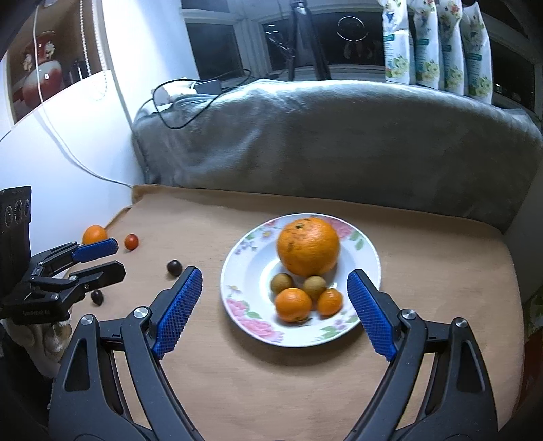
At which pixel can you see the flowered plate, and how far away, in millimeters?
(238, 258), 257 millimeters

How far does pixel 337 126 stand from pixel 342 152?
0.04 m

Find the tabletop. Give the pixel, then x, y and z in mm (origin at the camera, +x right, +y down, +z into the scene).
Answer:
(424, 258), at (195, 56, 213)

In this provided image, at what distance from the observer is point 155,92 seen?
0.32m

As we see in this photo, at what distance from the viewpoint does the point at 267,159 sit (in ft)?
0.99

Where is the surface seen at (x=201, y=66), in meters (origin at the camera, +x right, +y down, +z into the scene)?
(-0.299, -0.618, 0.677)

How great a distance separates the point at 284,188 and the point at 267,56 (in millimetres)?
926

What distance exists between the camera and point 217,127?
1.039 ft

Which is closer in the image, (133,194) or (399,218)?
(399,218)

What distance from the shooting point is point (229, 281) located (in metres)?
0.23

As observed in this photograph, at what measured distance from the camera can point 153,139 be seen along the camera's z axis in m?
0.42

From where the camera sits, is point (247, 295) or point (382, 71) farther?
point (382, 71)

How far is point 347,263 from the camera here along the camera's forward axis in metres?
0.23

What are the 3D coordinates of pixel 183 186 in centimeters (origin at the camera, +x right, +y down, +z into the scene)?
(-20.7, -6.4, 44.8)

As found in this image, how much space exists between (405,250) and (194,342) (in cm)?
28.4

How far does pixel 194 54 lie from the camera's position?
536 mm

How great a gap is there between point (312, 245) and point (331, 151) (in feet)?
0.44

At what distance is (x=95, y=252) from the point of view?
0.542 feet

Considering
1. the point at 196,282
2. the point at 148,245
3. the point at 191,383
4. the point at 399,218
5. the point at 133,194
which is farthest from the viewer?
the point at 133,194
